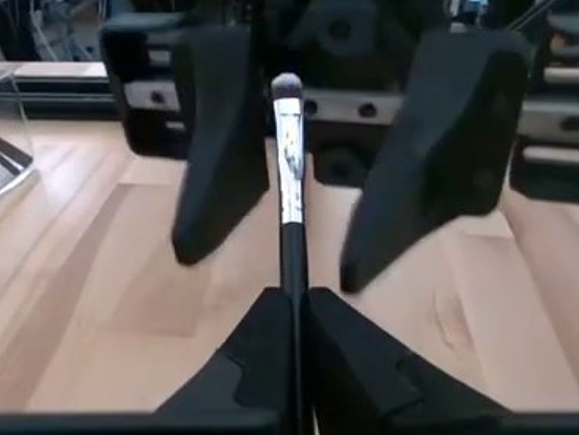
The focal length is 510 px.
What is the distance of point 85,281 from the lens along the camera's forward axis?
290 mm

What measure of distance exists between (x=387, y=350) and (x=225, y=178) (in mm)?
78

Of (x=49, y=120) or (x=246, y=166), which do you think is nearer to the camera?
(x=246, y=166)

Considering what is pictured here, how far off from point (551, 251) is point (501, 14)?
3.464 meters

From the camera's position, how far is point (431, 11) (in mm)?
176

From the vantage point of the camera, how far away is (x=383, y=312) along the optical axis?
27.4cm

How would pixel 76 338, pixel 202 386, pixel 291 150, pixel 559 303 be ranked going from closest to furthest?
pixel 202 386 → pixel 291 150 → pixel 76 338 → pixel 559 303

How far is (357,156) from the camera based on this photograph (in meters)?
0.194

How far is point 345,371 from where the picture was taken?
0.244 ft

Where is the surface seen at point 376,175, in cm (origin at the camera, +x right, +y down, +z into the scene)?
(2.1, -1.0, 12.6)

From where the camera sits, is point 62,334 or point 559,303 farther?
point 559,303

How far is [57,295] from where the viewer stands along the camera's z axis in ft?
0.916

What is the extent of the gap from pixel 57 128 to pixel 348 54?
38.2cm

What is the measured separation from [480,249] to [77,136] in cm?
35.2

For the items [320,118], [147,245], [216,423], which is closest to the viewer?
[216,423]

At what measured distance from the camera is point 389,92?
0.177m

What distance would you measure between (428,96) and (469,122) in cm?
1.4

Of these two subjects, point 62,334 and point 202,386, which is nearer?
point 202,386

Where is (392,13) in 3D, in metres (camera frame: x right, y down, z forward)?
(0.034, -0.067, 0.172)

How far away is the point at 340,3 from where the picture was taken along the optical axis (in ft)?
0.565

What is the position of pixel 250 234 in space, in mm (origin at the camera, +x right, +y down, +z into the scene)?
(-26, 11, 332)

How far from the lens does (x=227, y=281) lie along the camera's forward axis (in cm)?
29.3

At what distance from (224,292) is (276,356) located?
215mm
